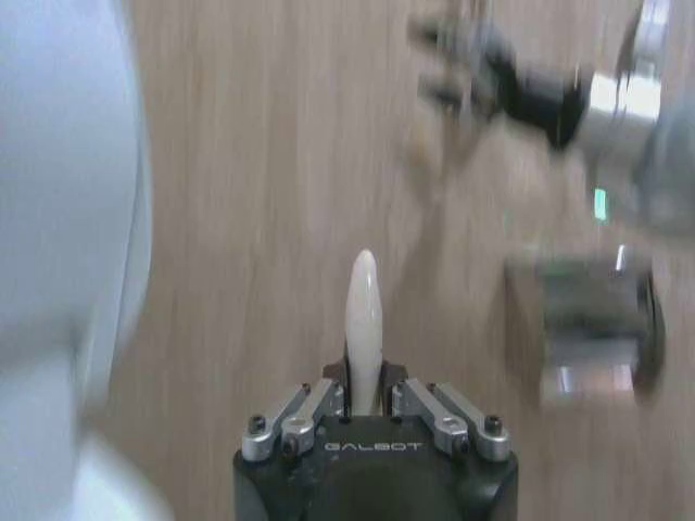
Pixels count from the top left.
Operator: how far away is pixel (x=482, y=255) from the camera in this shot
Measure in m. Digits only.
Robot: 0.515
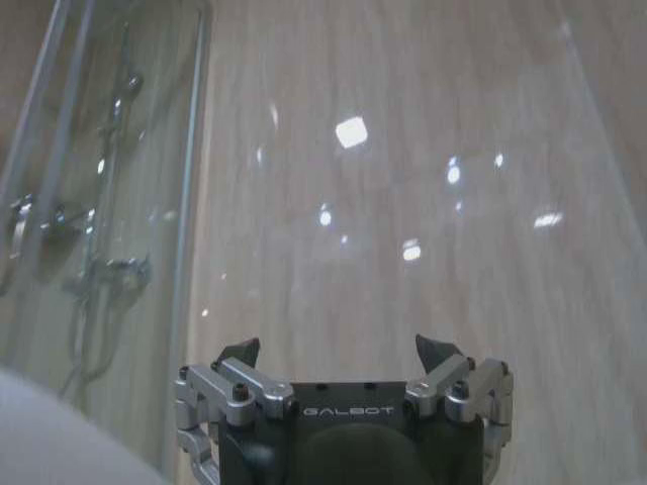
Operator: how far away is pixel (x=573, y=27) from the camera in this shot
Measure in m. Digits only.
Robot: 0.660
